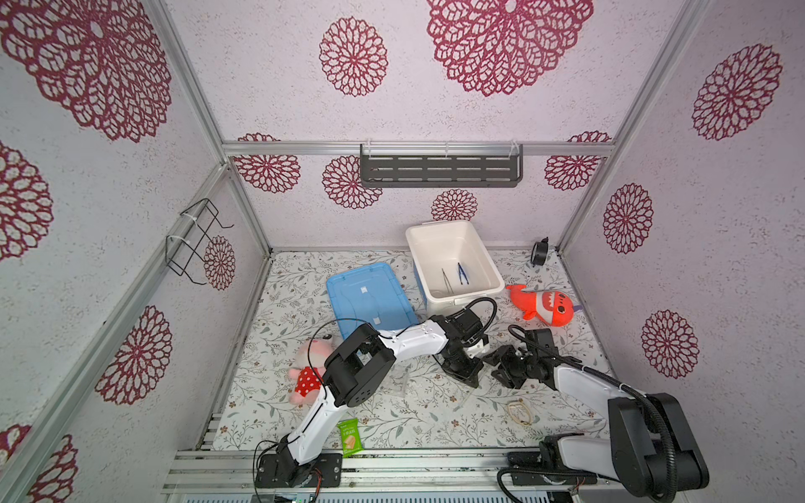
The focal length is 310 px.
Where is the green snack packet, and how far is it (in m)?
(351, 441), 0.786 m
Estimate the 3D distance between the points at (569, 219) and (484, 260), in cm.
45.3
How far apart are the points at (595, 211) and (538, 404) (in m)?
0.70
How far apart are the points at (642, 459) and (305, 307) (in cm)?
93.0
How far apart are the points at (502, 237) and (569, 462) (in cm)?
84.2
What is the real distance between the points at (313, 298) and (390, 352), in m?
0.62
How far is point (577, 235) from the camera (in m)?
1.19
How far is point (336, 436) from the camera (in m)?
0.81
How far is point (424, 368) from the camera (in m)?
0.93
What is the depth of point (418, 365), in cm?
93.2
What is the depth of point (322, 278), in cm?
115.0
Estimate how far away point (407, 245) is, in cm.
102.1
